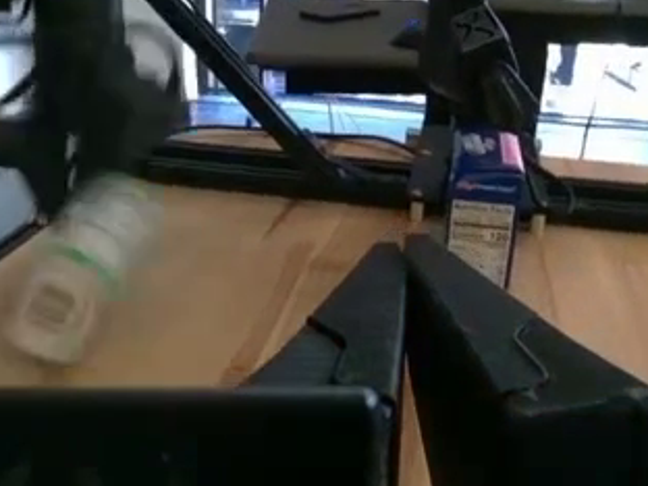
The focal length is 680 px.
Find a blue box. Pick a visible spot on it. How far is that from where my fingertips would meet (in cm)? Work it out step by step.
Where the fingertips would meet: pixel (406, 258), depth ~ 10.9 cm
Blue box: pixel (484, 194), depth ~ 39.3 cm
Ahead = object depth - fingertip depth = 39.3 - 10.9 = 28.4 cm
Right of the fingertips ~ 7.4 cm
Down from the fingertips ~ 1.1 cm
Total distance = sqrt(ahead**2 + right**2 + down**2) = sqrt(28.4**2 + 7.4**2 + 1.1**2) = 29.4 cm
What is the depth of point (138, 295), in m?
0.473
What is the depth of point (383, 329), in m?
0.071
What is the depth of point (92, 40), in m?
0.436
